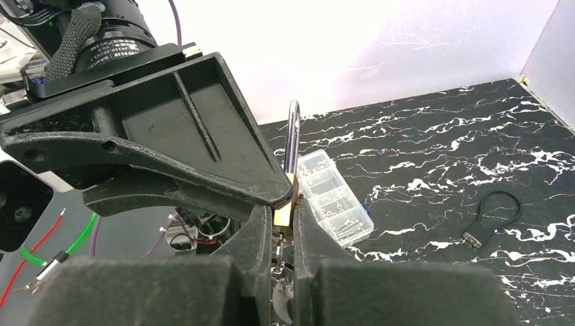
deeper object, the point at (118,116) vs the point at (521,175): point at (521,175)
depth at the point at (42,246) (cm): 60.4
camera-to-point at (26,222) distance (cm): 16.4
